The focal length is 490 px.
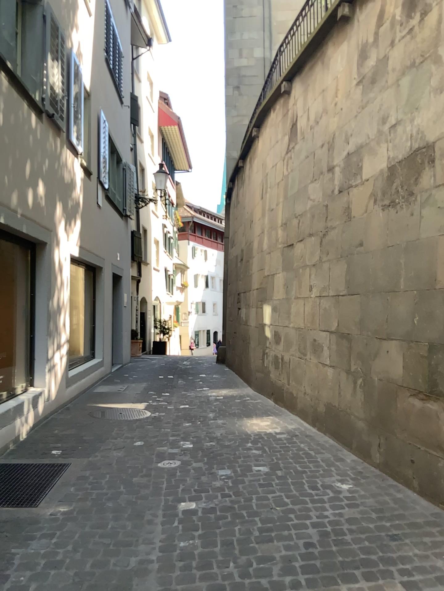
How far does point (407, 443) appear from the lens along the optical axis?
3.40m

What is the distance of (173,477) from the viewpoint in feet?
12.1

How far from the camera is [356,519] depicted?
9.51 feet

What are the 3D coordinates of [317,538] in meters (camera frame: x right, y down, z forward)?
(0.51, 1.34, 2.69)

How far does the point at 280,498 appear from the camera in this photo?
3238mm

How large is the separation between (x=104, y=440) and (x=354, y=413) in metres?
2.34

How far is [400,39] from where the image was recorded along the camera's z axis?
12.2ft

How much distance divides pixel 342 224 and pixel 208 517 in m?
2.89

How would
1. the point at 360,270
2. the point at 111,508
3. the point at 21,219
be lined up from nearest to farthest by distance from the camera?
the point at 111,508 < the point at 360,270 < the point at 21,219

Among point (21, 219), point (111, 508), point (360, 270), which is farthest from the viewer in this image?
point (21, 219)

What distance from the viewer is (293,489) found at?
3391mm

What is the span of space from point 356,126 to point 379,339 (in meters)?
1.95

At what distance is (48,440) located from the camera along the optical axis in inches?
185

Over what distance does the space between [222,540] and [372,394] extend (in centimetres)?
180

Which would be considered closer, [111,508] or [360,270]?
[111,508]

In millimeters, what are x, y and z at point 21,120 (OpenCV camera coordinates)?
(-1984, -1708, 4836)

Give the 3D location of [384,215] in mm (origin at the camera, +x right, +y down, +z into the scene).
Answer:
(1263, -622, 3867)

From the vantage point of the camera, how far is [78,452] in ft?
14.3

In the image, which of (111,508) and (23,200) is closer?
(111,508)

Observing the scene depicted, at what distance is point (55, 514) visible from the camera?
3.11m

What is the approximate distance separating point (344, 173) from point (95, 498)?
3.49 metres

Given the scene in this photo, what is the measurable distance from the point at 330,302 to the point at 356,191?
111cm
